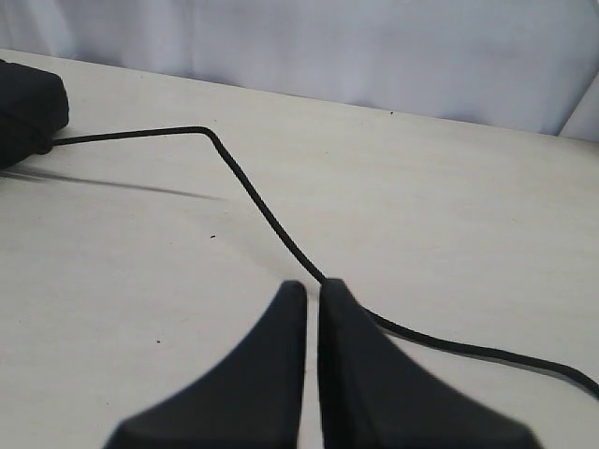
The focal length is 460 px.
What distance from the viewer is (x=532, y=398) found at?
0.32 m

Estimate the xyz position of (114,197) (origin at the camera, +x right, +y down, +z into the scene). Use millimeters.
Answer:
(-174, -8, 438)

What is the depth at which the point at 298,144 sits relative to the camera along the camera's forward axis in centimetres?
58.5

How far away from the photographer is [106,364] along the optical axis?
294 millimetres

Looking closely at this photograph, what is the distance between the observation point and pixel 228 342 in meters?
0.32

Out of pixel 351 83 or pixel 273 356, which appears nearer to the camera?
pixel 273 356

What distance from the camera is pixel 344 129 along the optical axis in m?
0.65

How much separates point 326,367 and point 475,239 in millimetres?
411

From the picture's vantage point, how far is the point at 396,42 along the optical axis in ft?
2.17

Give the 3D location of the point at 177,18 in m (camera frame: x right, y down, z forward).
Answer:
(-0.171, -0.266, 0.656)

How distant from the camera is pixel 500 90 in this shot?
2.301ft

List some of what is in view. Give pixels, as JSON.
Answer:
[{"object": "black cord", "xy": [254, 198]}]

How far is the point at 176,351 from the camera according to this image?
1.016 feet

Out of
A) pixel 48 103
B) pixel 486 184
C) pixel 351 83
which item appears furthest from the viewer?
pixel 351 83

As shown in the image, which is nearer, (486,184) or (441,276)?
(441,276)

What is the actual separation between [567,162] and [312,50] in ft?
1.32

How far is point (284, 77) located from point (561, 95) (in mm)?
418

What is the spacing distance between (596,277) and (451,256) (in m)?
0.14
